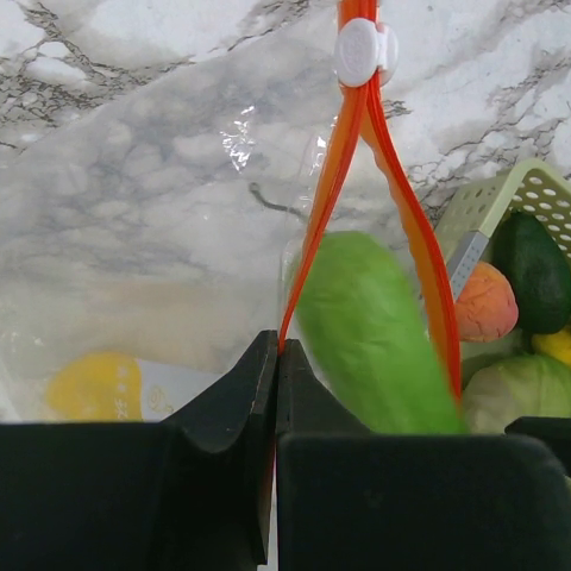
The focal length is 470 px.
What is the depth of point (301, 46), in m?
0.34
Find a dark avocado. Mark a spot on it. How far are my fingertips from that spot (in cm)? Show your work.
Where the fingertips would meet: pixel (276, 350), depth ≈ 14.9 cm
Dark avocado: pixel (534, 268), depth ≈ 35.2 cm
Forward = object depth − fingertip depth = 35.2 − 14.9 = 20.3 cm
Right of the fingertips ≈ 18.7 cm
Down from the fingertips ≈ -3.6 cm
Total distance = √(forward² + right² + down²) = √(20.3² + 18.7² + (-3.6)²) = 27.8 cm
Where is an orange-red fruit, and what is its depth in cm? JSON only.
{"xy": [484, 303], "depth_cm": 32.9}
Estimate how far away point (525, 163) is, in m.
0.30
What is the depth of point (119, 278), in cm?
32.2
